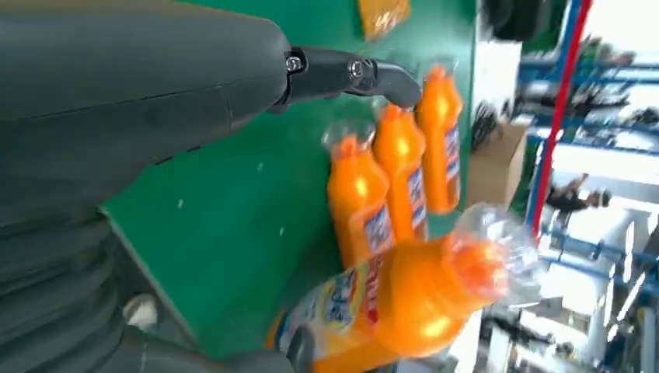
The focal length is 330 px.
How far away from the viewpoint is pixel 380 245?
1.423 feet

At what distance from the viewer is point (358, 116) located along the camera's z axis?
1.466ft

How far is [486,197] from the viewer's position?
92.5 cm
